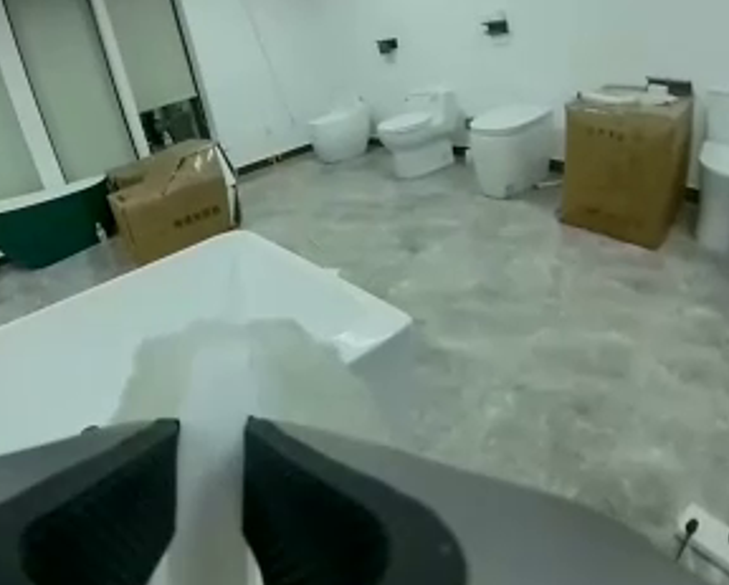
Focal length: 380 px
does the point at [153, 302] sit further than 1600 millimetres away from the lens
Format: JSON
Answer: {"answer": false}
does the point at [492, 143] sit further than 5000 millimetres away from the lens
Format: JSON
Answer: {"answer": false}
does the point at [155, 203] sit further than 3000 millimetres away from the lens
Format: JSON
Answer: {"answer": false}
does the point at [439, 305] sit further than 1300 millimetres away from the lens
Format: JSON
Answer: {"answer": true}
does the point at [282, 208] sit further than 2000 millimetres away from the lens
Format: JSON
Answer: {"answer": true}
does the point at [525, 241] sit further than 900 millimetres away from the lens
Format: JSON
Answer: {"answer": true}
